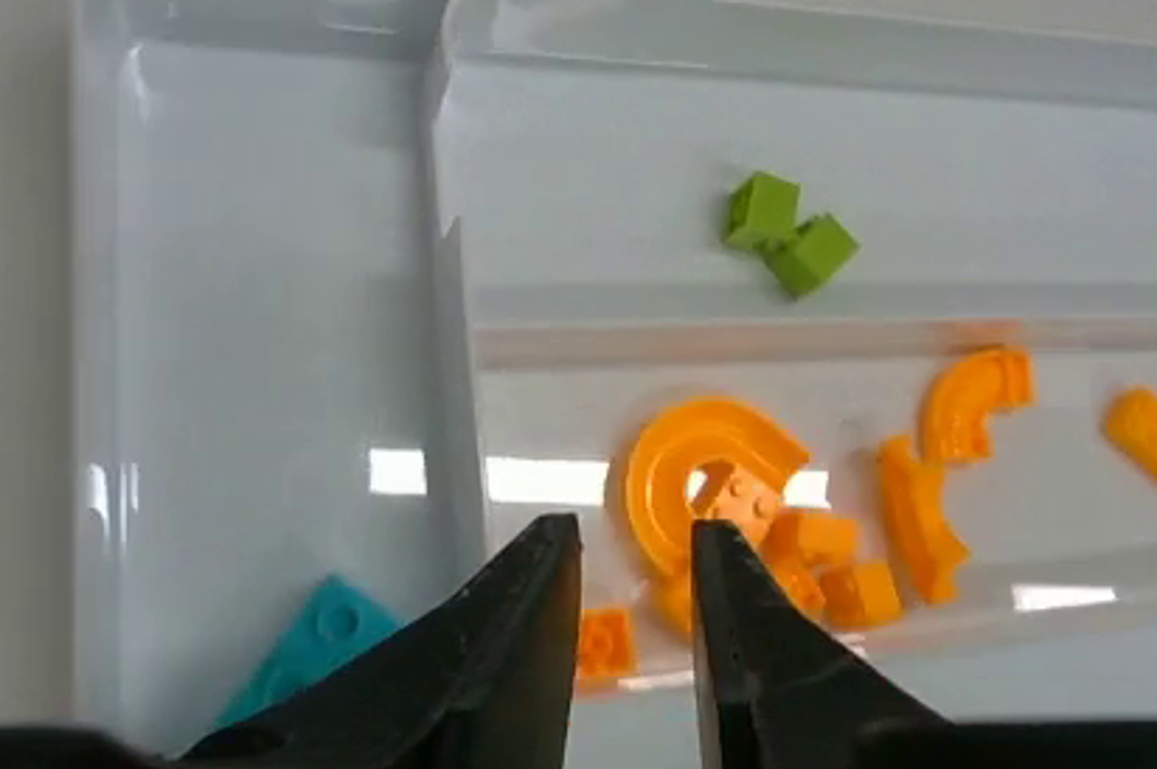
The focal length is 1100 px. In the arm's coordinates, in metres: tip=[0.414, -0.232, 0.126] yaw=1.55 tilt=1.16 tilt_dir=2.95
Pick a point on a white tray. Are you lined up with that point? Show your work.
White tray: pixel (400, 189)
Going straight down, the gripper lands at: (494, 603)
Offset right in the picture ~ -0.027 m
Offset up in the picture ~ 0.097 m
Picture right, in the arm's axes = (cos(yaw), sin(yaw)) = (cos(1.55), sin(1.55)) = (0.021, 1.000)
Picture up, in the arm's axes = (-sin(yaw), cos(yaw)) = (-1.000, 0.021)
Move = offset right * picture right + offset up * picture up = -0.027 * (0.021, 1.000) + 0.097 * (-1.000, 0.021) = (-0.098, -0.025) m
Goal = tip + move = (0.414, -0.232) + (-0.098, -0.025) = (0.316, -0.257) m
Length of the move = sqrt((-0.098)**2 + (-0.025)**2) = 0.101 m
Lined up (within 0.02 m)? 0.101 >= 0.02, so no
